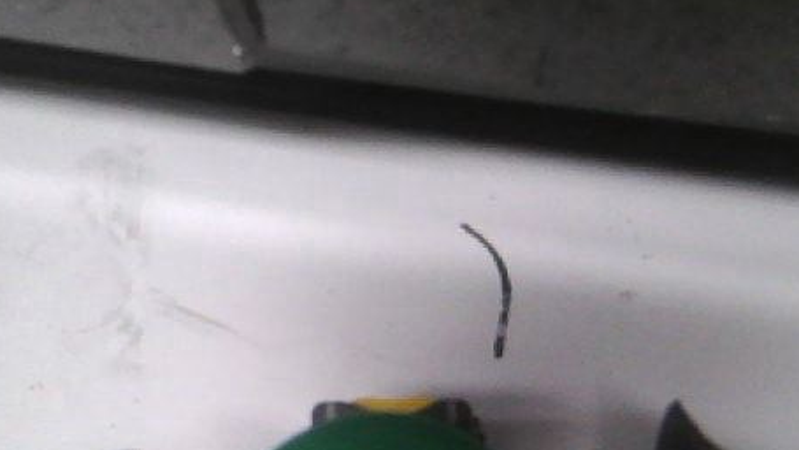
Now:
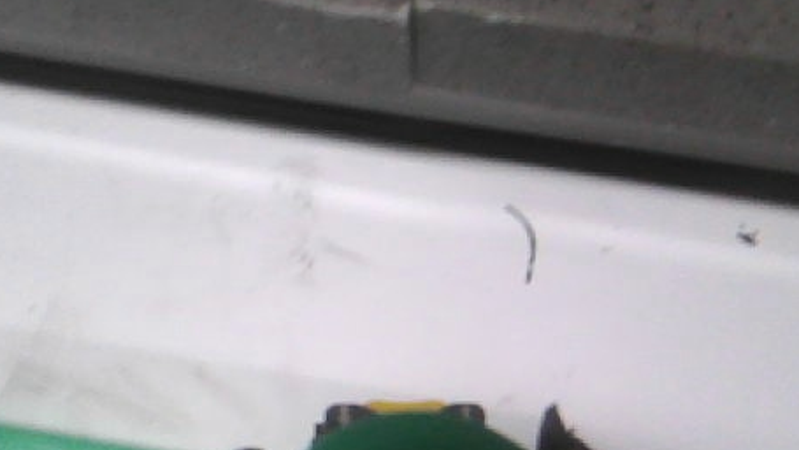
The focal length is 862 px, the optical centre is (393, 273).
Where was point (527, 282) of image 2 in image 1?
[497, 356]
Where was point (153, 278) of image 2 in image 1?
out of view
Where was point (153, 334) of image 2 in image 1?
out of view
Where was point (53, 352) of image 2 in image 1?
out of view
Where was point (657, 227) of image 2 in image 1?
[711, 254]
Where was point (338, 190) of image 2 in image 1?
[181, 206]
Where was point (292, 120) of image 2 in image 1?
[104, 86]
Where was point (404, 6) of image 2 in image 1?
out of view
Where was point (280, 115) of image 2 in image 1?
[83, 77]
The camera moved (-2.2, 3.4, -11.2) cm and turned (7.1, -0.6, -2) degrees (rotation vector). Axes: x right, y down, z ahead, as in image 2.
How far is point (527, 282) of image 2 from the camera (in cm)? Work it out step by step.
In image 1: (497, 356)
Lens distortion: small
Without the rotation = (497, 356) rotated by (-7.1, 0.6, 2) degrees = (503, 470)
Parallax in y = 470 − 282 = 188 px
Pixels from centre = 470 − 273 = 197 px
Depth = (focal length × move down − pixels from centre × move ahead) / parallax = (862 × 3.4 − 197 × (-11.2)) / 188 = (2930.8 − (-2206.4)) / 188 = 5137.2 / 188 = 27.3 cm
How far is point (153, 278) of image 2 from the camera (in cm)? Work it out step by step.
In image 1: out of view, so can't triangulate
Estimated depth ≈ 27.7 cm
